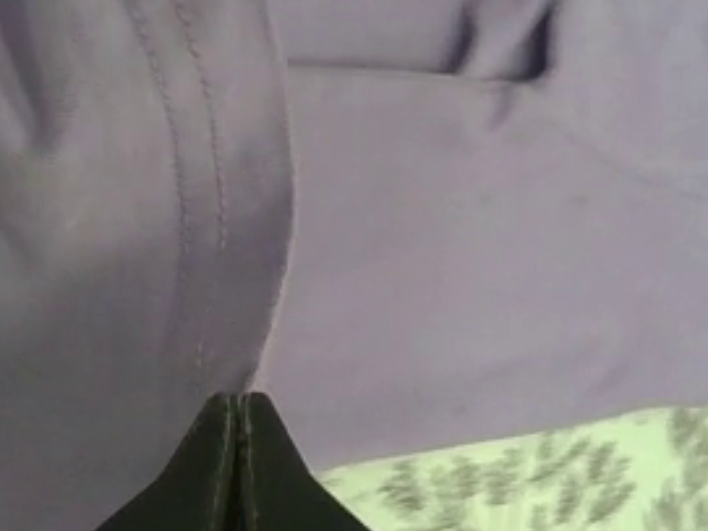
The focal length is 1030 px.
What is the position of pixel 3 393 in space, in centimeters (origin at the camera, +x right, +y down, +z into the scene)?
(-6.7, 2.4, 18.9)

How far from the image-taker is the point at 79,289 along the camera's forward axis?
18.2 centimetres

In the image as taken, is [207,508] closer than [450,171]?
Yes

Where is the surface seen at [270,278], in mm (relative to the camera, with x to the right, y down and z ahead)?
(-14, 2, 164)

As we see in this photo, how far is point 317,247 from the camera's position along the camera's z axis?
27.5 centimetres

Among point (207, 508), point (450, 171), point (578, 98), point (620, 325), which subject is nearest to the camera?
point (207, 508)

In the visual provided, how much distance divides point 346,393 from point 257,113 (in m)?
0.143

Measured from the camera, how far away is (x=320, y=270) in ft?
0.907

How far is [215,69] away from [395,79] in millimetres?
130

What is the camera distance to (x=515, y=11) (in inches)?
11.83

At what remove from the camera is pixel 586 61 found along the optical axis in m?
0.318

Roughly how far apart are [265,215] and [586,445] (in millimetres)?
214

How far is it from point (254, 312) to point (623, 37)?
0.204m

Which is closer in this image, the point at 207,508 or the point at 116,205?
the point at 207,508

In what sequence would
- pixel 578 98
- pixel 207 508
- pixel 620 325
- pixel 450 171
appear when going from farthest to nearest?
pixel 620 325 > pixel 578 98 > pixel 450 171 > pixel 207 508

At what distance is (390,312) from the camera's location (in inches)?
11.48

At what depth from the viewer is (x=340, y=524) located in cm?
9.6

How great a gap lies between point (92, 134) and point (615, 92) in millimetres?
201

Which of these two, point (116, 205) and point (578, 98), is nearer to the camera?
point (116, 205)

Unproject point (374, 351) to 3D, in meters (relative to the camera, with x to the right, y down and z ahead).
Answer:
(0.005, 0.024, 0.291)

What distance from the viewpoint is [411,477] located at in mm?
305

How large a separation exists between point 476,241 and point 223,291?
15.1cm

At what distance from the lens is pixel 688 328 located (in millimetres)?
362
